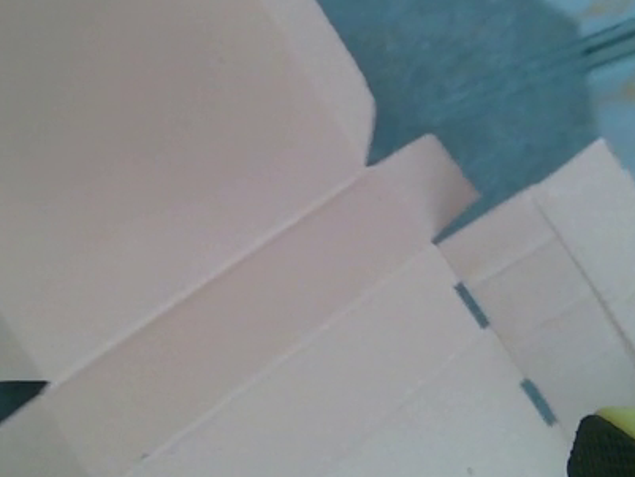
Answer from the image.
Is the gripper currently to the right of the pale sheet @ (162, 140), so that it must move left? Yes
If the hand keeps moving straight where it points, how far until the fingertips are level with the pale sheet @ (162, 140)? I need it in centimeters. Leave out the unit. 13.7
